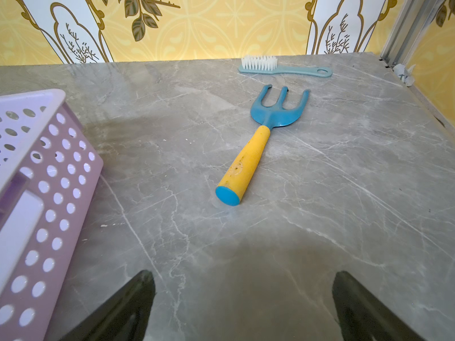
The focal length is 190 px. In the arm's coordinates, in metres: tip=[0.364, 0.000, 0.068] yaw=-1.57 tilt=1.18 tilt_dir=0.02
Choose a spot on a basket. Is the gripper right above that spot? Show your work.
Basket: at (32, 165)
Going straight down, the gripper lands at: (242, 303)
Error right in the image ≈ -0.144 m
Error up in the image ≈ 0.064 m
Image right, in the arm's axes = (cos(yaw), sin(yaw)) = (cos(-1.57), sin(-1.57)) = (0.001, -1.000)
Image up, in the arm's axes = (-sin(yaw), cos(yaw)) = (1.000, 0.001)
Move = error right * image right + error up * image up = -0.144 * (0.001, -1.000) + 0.064 * (1.000, 0.001) = (0.064, 0.144) m
New position = tip + move = (0.364, 0.000) + (0.064, 0.144) = (0.428, 0.144) m
Distance to move = sqrt(0.064^2 + 0.144^2) = 0.158 m
Lined up (within 0.02 m)? 0.158 >= 0.02, so no
